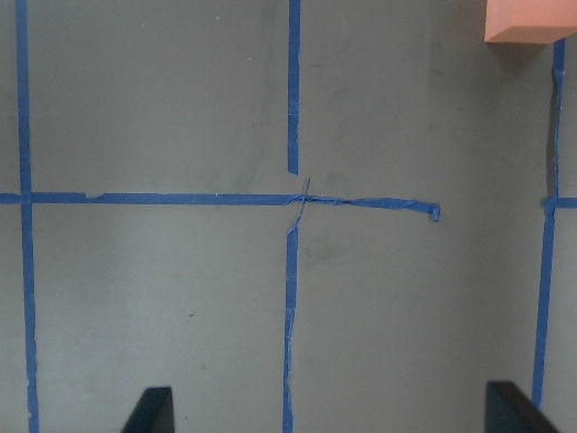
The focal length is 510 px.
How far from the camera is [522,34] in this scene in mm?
431

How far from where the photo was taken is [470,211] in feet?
1.55

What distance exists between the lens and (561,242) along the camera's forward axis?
47.7cm

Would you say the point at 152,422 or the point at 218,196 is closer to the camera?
the point at 152,422

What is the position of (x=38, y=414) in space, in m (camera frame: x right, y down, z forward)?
(-0.241, 0.191, 0.492)

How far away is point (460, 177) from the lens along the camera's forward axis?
1.541 feet

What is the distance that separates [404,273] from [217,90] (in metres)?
0.24

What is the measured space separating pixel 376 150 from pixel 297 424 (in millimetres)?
272

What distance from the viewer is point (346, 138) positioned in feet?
1.52

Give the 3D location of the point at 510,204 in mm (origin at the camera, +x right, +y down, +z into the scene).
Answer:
(205, -11, 473)

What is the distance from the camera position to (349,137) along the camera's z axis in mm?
465

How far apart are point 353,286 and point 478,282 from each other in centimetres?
11.7

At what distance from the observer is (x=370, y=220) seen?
474mm

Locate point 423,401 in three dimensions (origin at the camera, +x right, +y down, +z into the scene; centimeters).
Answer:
(12.9, 17.8, 49.4)

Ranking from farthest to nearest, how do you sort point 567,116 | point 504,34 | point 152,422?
point 567,116 → point 504,34 → point 152,422

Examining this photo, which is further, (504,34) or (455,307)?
(455,307)

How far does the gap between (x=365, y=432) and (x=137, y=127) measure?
36.0 centimetres

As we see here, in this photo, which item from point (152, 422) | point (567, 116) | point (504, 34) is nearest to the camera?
point (152, 422)

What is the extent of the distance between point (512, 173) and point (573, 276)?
11.4 cm

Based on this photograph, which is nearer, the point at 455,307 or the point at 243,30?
the point at 243,30

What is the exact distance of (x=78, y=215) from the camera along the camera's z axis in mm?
470

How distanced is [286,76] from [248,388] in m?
0.29

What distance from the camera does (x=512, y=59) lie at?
18.08 inches
